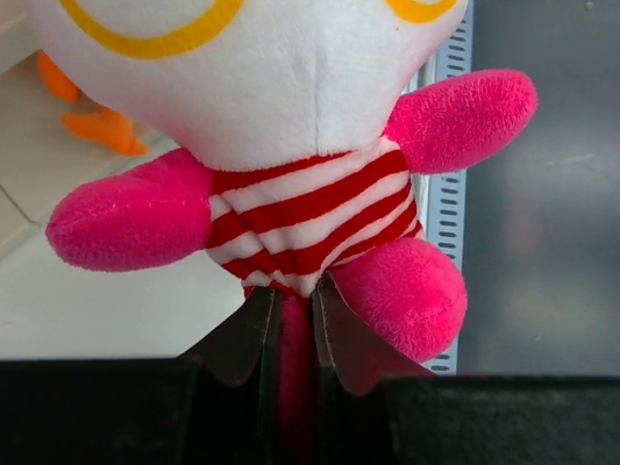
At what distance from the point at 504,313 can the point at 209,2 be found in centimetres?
45.0

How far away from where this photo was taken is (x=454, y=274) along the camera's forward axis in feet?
0.42

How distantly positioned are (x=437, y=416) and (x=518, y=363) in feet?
1.60

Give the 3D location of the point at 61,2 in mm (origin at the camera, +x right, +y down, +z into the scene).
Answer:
(-54, -50, 95)

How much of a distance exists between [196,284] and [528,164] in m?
0.36

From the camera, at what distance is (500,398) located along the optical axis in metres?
0.03

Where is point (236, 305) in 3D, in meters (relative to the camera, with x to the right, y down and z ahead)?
(-0.067, 0.066, 0.414)

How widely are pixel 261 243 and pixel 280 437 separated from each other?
1.86 inches

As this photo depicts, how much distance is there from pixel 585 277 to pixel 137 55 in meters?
0.51

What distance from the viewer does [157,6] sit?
93mm

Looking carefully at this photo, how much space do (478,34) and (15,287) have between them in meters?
0.52

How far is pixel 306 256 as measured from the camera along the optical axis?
117 mm

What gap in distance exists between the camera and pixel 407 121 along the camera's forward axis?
0.434 feet

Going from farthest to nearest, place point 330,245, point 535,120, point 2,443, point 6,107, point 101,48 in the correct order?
point 535,120 > point 6,107 > point 330,245 > point 101,48 > point 2,443

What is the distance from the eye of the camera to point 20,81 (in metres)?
0.37

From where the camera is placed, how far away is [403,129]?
0.13 meters

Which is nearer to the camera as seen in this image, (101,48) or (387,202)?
(101,48)

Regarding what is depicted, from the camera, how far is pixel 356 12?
10.0cm

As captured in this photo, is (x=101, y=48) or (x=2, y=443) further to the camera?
(x=101, y=48)

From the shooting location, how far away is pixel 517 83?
12.6cm

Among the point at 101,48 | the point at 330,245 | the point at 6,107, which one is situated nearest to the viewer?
the point at 101,48

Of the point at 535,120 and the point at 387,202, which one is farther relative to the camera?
the point at 535,120

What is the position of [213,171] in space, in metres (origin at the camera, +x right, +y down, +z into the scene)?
(-0.025, -0.016, 0.118)
